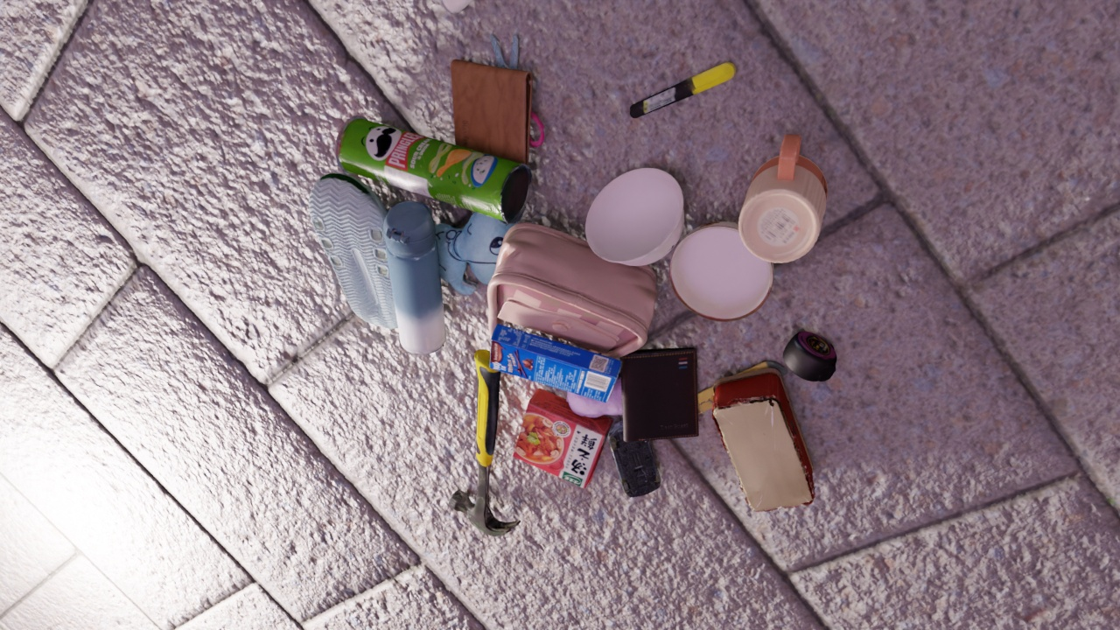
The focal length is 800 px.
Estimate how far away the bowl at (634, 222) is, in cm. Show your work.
Edges: (586, 217), (684, 216)
Physical size parallel to the image plane: about 11.1 cm
Size in the image = sqrt((684 - 586)^2 + (217 - 216)^2) = 98 px
Distance from the camera = focal length * physical size / size in the image = 800 * 11.1 / 98 = 90.6 cm
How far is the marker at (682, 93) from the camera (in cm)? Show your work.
Edges: (629, 114), (735, 67)
Physical size parallel to the image plane: about 12.3 cm
Size in the image = sqrt((735 - 629)^2 + (114 - 67)^2) = 116 px
Distance from the camera = focal length * physical size / size in the image = 800 * 12.3 / 116 = 84.8 cm
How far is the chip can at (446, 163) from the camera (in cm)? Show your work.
Edges: (337, 143), (527, 197)
Physical size parallel to the image plane: about 23.1 cm
Size in the image = sqrt((527 - 337)^2 + (197 - 143)^2) = 198 px
Distance from the camera = focal length * physical size / size in the image = 800 * 23.1 / 198 = 93.3 cm
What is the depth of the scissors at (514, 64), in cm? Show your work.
Edges: (512, 35), (542, 144)
Physical size parallel to the image plane: about 12.9 cm
Size in the image = sqrt((542 - 512)^2 + (144 - 35)^2) = 113 px
Distance from the camera = focal length * physical size / size in the image = 800 * 12.9 / 113 = 91.3 cm
